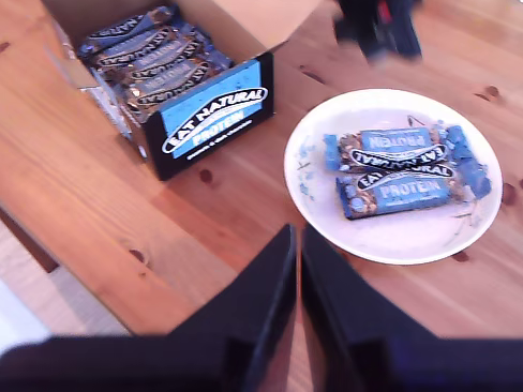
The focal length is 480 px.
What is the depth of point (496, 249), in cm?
43.0
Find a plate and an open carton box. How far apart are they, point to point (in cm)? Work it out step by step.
Plate: at (310, 172), depth: about 46.4 cm
Open carton box: at (212, 119), depth: about 45.7 cm
Difference in the image plane: about 10.6 cm
Depth difference = 46.4 - 45.7 = 0.7 cm
Total distance = sqrt(difference in the image plane^2 + depth difference^2) = sqrt(10.6^2 + 0.7^2) = 10.6 cm
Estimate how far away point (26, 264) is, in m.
1.143
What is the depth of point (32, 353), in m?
0.055
